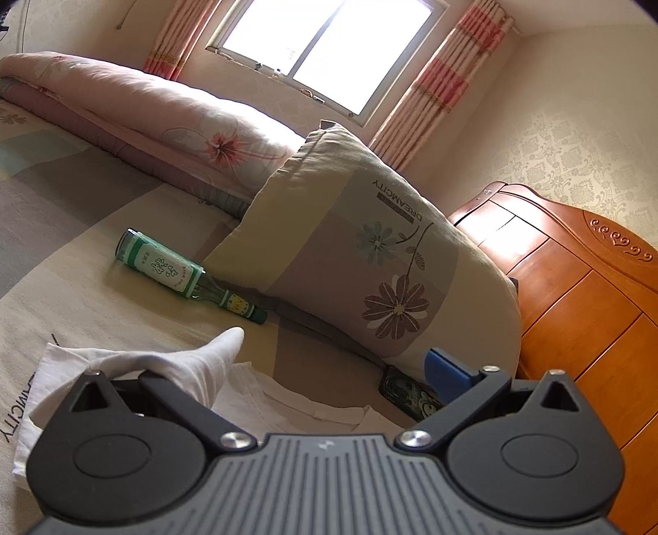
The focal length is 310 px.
Measure the straight-line distance from point (169,267) to point (506,249). I need it in inches. Answer in JSON. Answer: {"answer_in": 48.2}
How much more remote from the camera is point (289,236) than point (169,267) (inches)? Answer in JSON. Answer: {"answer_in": 2.8}
what depth is point (506,249) at
I need it in inches. Answer in JSON. Answer: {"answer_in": 44.1}
How far away does point (215,230) sit from the point where this was shot (inches)? Answer in JSON. Answer: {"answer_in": 23.2}
Which is nearest the camera out of point (121,189) and point (529,158)? Answer in JSON. Answer: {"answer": "point (121,189)"}
Range to point (522,115) (inches)? Answer in JSON. Answer: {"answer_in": 58.8}
Length of the straight line joining point (522,115) and point (289,236) (inches)? Answer in JSON. Answer: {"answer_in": 77.5}
